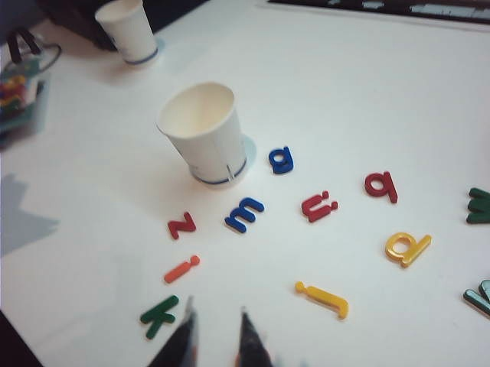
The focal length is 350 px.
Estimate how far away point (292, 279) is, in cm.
27.0
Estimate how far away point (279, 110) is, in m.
0.406
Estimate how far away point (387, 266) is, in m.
0.260
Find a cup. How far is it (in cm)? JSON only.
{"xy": [203, 134], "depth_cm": 27.7}
